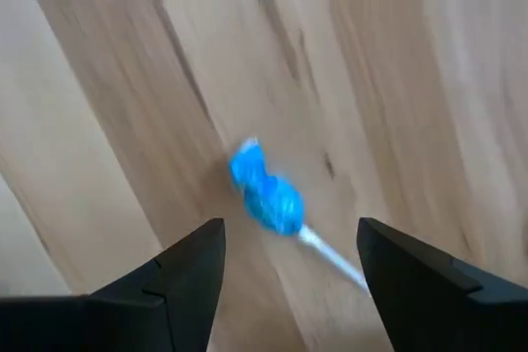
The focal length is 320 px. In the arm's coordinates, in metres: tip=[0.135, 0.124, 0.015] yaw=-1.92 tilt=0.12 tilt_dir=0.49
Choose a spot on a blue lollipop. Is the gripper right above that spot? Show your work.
Blue lollipop: at (268, 196)
Going straight down, the gripper lands at: (297, 217)
Error right in the picture ≈ -0.011 m
Error up in the picture ≈ 0.008 m
Picture right, in the arm's axes = (cos(yaw), sin(yaw)) = (cos(-1.92), sin(-1.92)) = (-0.342, -0.940)
Picture up, in the arm's axes = (-sin(yaw), cos(yaw)) = (0.940, -0.342)
Move = error right × picture right + error up × picture up = -0.011 × (-0.342, -0.940) + 0.008 × (0.940, -0.342) = (0.011, 0.008) m
New position = tip + move = (0.135, 0.124) + (0.011, 0.008) = (0.146, 0.132) m
Length of the move = √(0.011² + 0.008²) = 0.014 m
Lined up (within 0.02 m)? 0.014 < 0.02, so yes
